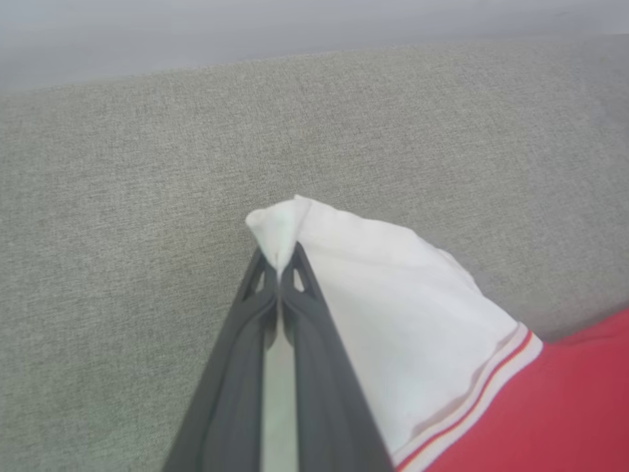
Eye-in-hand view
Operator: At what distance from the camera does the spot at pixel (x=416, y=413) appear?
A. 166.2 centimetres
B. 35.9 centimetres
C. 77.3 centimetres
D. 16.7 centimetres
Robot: D
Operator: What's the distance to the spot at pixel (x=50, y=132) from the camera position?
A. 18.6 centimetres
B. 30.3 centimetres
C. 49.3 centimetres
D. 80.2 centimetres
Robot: A
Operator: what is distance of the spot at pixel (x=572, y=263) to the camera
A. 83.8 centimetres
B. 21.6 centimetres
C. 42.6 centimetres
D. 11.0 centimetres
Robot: B
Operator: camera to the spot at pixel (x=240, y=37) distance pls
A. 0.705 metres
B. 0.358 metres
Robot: B
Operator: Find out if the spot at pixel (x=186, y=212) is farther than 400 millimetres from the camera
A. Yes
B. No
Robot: B
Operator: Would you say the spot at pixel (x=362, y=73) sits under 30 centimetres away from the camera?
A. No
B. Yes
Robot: B
